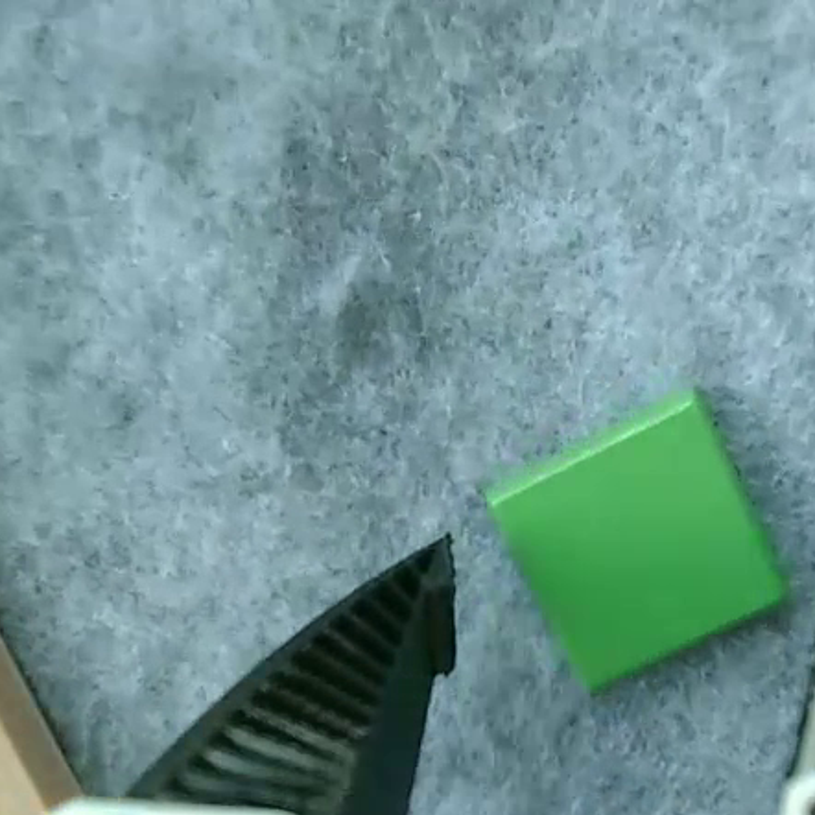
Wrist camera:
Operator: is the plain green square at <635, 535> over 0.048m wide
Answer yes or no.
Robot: No.
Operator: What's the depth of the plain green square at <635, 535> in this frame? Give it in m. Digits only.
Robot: 0.126
